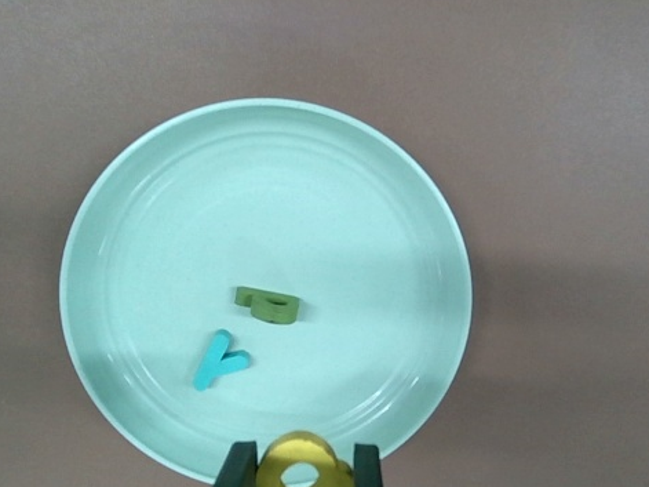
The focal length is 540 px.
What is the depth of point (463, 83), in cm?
26.3
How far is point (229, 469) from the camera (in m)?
0.141
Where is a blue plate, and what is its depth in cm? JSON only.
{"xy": [266, 193], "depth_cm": 26.6}
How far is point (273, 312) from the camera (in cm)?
25.9
